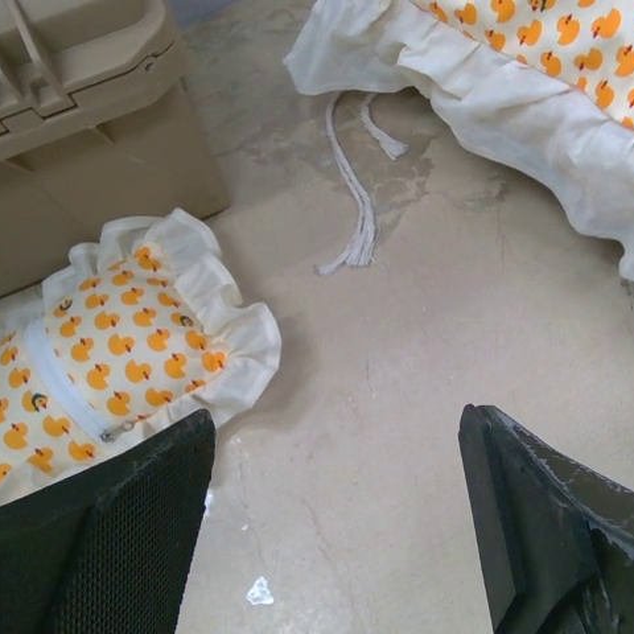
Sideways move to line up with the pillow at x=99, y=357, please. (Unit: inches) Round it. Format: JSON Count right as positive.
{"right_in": -7}
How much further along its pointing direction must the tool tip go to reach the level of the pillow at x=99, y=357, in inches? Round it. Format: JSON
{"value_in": 6}
